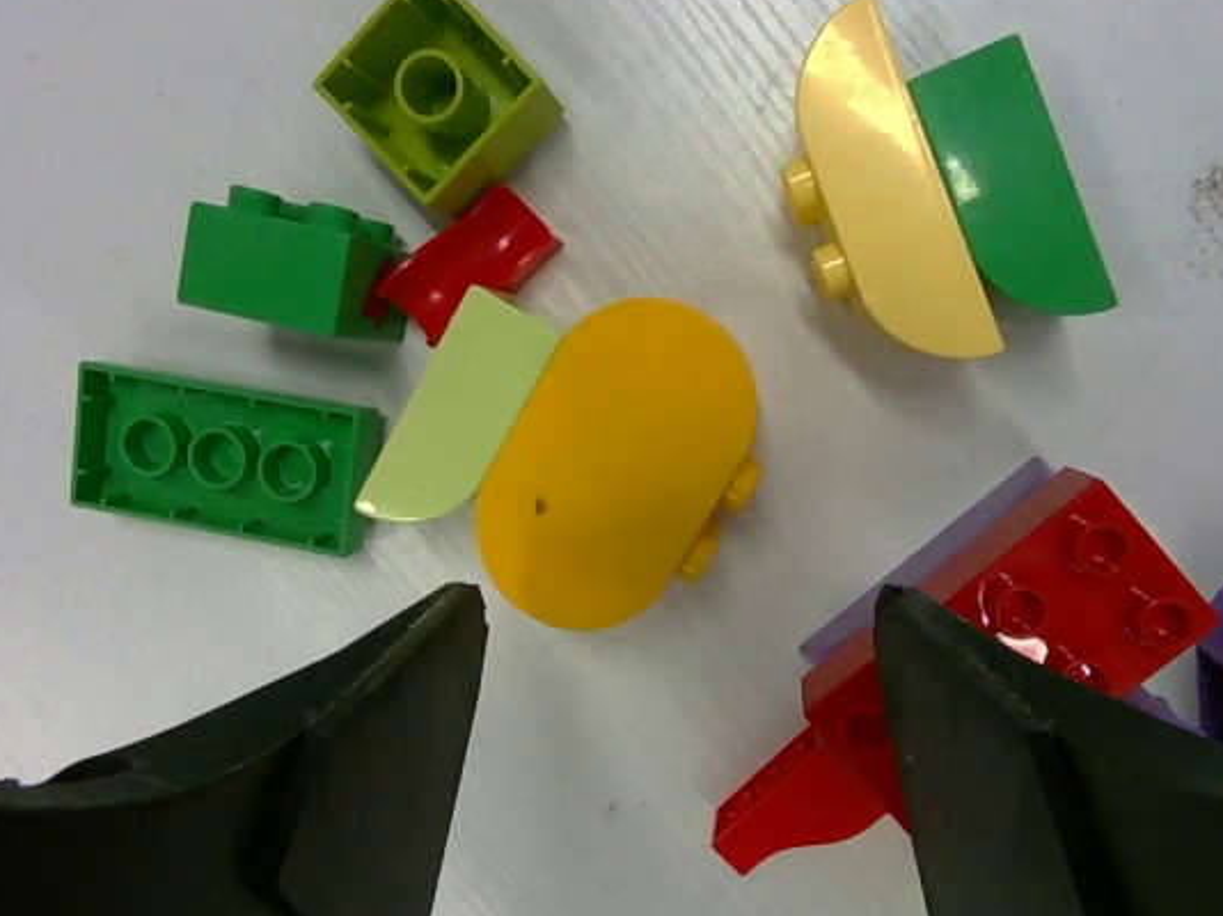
the yellow rounded plate at (624, 452) width: 0.038 metres.
true length of the yellow rounded plate at (624, 452): 0.061 metres.
the yellow rounded plate at (624, 452) depth from viewpoint: 0.158 metres.
